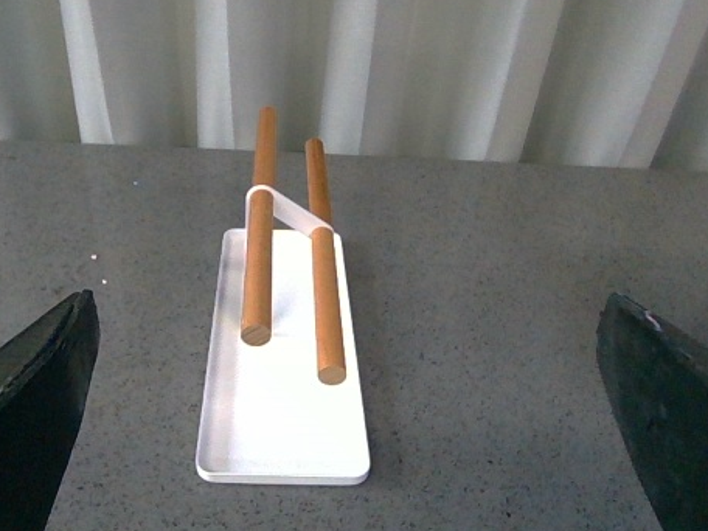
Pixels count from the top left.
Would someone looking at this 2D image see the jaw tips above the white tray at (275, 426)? yes
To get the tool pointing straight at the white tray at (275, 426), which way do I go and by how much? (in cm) 1.4 centimeters left; 26.4 centimeters down
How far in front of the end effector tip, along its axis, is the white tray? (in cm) 19.2 centimeters
